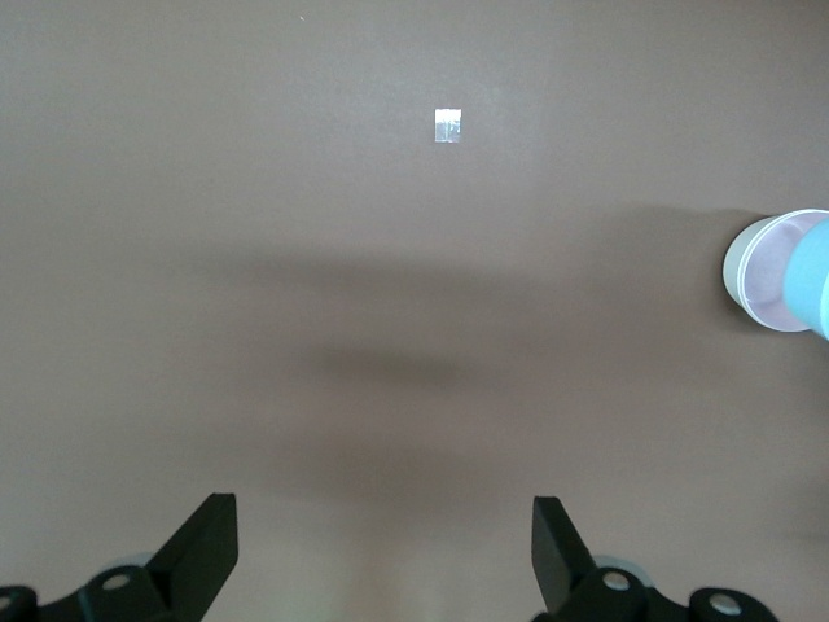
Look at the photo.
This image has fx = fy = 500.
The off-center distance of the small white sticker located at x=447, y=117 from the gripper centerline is 4cm to the right.
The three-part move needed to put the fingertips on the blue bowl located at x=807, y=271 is 35cm to the right, 8cm up and 27cm forward.
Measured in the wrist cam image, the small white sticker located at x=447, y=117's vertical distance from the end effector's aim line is 22cm up.
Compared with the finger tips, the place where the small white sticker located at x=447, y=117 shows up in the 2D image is higher.
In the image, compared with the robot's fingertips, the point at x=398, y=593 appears lower.
